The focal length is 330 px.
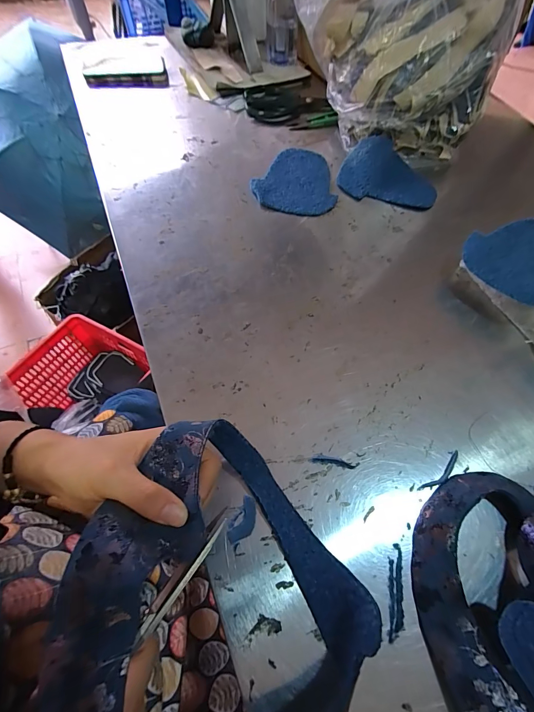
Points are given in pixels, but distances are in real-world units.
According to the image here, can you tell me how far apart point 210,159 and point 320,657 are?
660 millimetres

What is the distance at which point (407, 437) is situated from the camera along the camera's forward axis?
1.019 feet

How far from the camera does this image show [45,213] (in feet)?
5.224

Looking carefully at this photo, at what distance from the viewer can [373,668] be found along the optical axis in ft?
0.708

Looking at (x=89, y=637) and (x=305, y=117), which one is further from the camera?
(x=305, y=117)

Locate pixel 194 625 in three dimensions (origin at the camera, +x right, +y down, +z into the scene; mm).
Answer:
(-92, 347, 391)

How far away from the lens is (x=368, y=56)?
525mm

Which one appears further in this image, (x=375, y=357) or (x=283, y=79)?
(x=283, y=79)

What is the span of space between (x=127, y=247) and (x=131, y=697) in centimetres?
45.6

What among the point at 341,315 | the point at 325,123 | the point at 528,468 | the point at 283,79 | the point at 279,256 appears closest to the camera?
the point at 528,468

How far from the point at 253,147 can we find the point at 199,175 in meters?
0.122

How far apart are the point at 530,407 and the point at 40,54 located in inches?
78.57

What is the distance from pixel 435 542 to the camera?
0.248m

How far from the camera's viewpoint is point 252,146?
0.603 metres

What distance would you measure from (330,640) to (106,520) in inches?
7.32

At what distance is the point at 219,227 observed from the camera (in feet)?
1.595

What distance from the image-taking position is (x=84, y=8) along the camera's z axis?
66.56 inches

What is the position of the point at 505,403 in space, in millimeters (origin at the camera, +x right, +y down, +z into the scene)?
(262, 53, 330)

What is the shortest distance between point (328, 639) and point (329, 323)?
0.999 ft

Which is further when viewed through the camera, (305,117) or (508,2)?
(305,117)

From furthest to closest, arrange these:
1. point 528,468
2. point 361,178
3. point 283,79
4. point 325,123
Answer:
point 283,79
point 325,123
point 361,178
point 528,468

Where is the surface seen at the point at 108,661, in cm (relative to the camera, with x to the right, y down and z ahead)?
(-8.1, 16.0, 16.1)

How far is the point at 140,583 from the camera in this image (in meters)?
0.170
